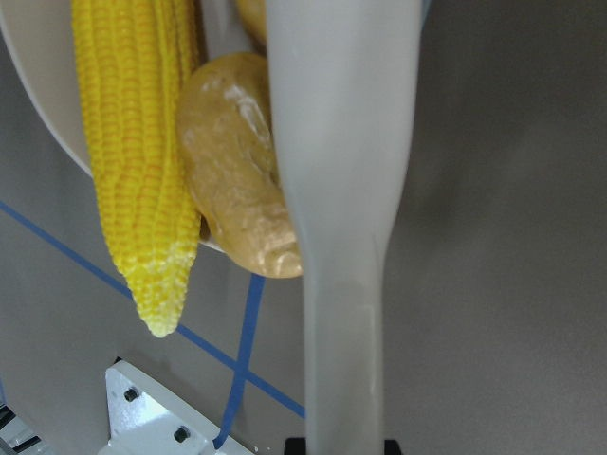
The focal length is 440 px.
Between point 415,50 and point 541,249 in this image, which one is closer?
point 415,50

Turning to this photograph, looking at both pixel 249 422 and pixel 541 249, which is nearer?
pixel 541 249

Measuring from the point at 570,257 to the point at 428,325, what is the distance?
0.074 meters

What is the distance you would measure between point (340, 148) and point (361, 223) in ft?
0.064

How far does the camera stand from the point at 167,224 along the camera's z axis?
181 mm

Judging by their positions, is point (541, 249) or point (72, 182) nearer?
point (541, 249)

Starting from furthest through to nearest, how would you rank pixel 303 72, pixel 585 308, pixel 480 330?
1. pixel 480 330
2. pixel 585 308
3. pixel 303 72

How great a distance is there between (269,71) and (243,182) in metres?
0.050

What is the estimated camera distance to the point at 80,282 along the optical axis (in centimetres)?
39.5

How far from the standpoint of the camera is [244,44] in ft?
0.644

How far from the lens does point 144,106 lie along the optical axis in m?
0.178

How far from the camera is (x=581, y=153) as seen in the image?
0.519 feet

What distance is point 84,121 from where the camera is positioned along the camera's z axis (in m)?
0.193

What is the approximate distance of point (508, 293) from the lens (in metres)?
0.192

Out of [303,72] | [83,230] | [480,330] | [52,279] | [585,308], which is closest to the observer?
[303,72]

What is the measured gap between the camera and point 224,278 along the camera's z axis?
289 millimetres

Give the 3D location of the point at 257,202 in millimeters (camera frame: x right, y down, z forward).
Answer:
(-17, -9, 159)

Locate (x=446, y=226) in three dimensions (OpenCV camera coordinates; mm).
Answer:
(63, 0, 195)

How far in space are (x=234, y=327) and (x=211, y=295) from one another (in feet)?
0.091

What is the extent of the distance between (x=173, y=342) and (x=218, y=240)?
21.0 centimetres

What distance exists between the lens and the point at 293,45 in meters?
0.110

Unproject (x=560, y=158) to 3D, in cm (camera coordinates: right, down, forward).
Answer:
(9.5, -2.5, 16.2)

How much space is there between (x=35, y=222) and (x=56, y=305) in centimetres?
9.3
